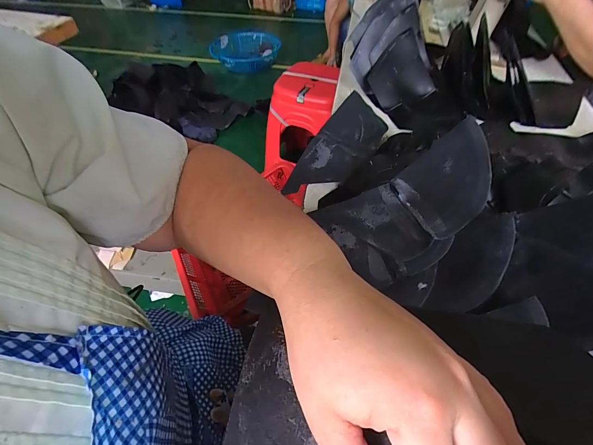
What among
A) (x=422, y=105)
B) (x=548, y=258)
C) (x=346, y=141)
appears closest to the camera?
(x=548, y=258)

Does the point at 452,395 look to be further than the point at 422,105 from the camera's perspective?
No

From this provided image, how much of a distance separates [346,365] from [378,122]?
0.56 meters

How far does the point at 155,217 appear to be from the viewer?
0.790 feet

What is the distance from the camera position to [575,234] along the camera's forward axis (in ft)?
1.06

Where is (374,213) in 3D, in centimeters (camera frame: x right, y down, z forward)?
(11.3, -1.3, 45.3)

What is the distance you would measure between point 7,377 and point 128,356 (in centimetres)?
5.5

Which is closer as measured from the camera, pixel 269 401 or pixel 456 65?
pixel 269 401

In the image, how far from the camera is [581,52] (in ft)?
2.31

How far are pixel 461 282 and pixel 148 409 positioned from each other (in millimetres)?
353

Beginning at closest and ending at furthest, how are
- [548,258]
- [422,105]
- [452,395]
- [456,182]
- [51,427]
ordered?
[452,395] → [51,427] → [548,258] → [456,182] → [422,105]

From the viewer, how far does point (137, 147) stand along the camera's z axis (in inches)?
8.85

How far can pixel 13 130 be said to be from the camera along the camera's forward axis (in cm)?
15.9

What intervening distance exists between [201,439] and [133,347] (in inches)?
8.01

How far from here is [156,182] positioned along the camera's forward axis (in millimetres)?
227

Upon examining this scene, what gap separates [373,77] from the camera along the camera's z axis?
64.6 cm

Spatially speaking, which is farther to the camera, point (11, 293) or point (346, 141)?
point (346, 141)

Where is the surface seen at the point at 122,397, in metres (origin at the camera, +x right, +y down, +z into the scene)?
(-0.095, 0.096, 0.169)

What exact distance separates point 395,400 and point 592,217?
33.2cm

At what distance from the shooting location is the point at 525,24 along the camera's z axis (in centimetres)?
84.7

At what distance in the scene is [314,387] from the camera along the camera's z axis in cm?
13.2

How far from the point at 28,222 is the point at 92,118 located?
6.9 cm

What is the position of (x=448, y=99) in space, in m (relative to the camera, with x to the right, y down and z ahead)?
(0.309, -0.251, 0.633)
